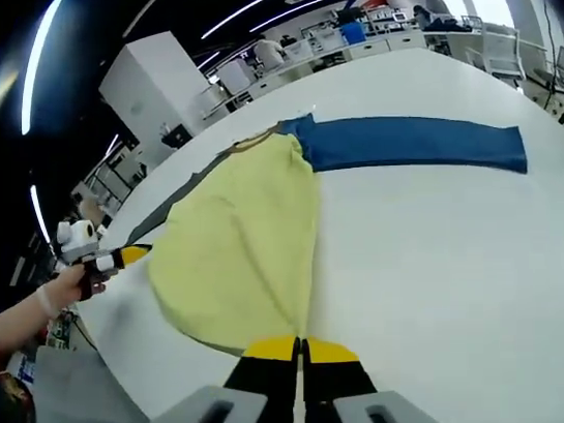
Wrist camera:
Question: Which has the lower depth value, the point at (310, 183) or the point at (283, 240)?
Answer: The point at (283, 240).

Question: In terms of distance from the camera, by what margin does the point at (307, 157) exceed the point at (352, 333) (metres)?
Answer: ~0.162 meters.

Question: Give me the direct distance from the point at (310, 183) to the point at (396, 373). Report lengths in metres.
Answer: ~0.195 meters.

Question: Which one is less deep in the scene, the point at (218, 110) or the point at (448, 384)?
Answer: The point at (448, 384).

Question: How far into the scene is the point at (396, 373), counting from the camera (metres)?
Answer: ~0.083 meters.

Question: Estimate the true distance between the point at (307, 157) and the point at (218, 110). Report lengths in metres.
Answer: ~3.262 meters.

